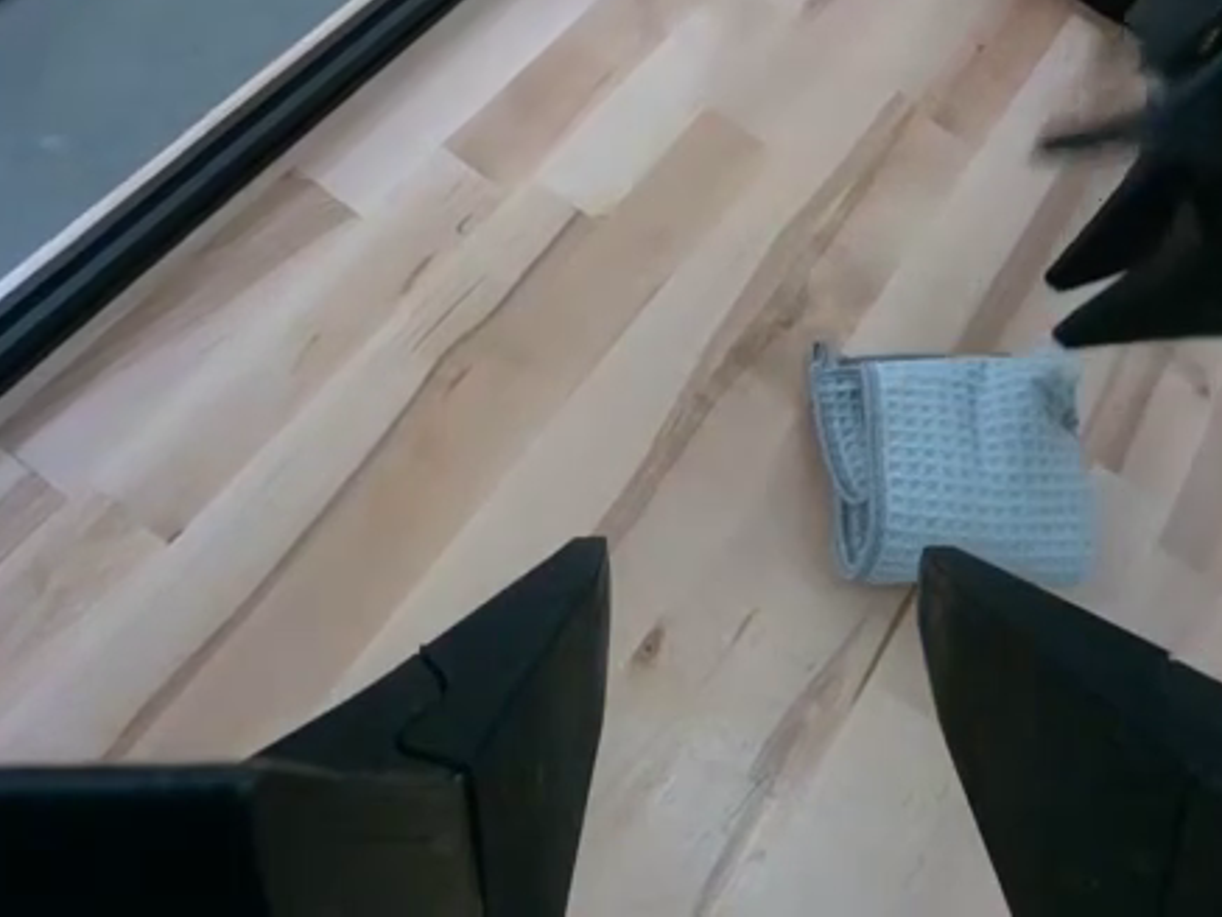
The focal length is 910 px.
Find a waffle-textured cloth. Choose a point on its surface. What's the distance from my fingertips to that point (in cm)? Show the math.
Where the fingertips would meet: at (768, 582), depth ≈ 11.0 cm
Waffle-textured cloth: at (946, 429), depth ≈ 37.1 cm
Forward = object depth − fingertip depth = 37.1 − 11.0 = 26.1 cm
Right of the fingertips ≈ 9.7 cm
Down from the fingertips ≈ -1.7 cm
Distance = √(forward² + right² + down²) = √(26.1² + 9.7² + (-1.7)²) = 27.9 cm
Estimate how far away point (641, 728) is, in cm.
36.3
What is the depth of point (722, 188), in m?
0.464
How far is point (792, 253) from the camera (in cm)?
45.7
